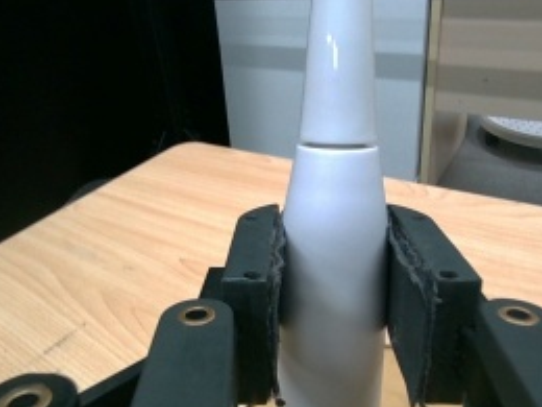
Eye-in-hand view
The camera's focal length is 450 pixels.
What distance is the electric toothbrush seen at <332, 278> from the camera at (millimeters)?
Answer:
91 mm
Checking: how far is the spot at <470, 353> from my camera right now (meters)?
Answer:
0.071 m
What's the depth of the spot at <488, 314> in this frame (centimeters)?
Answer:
6.8 cm
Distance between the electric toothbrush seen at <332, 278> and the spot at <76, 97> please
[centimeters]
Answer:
137.5 cm
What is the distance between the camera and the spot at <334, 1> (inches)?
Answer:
3.5 in
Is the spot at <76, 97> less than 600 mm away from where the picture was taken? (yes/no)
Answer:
No
